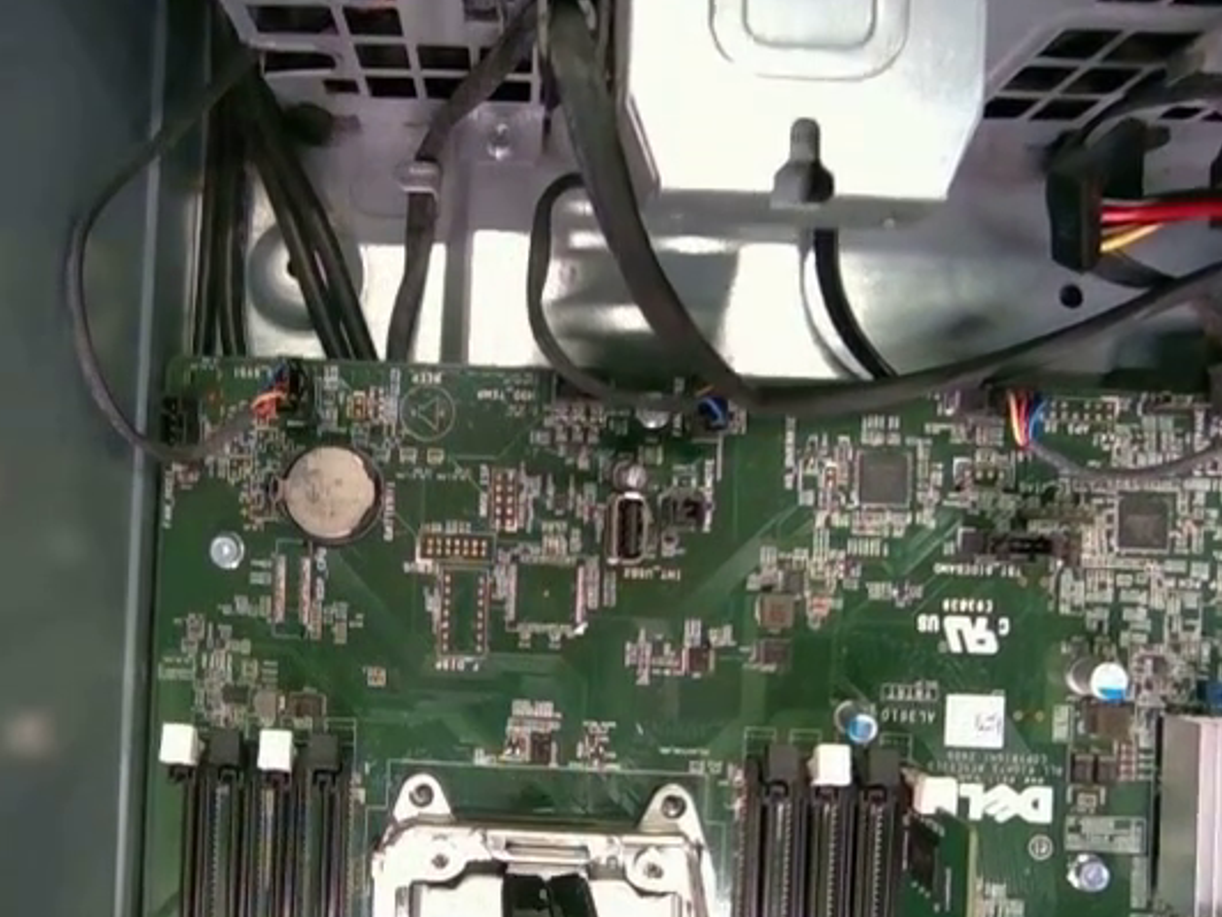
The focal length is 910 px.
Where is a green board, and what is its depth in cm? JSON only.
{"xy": [896, 566], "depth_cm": 20.2}
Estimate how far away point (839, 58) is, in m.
0.12
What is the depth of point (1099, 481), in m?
0.20
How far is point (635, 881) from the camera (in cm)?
19.6
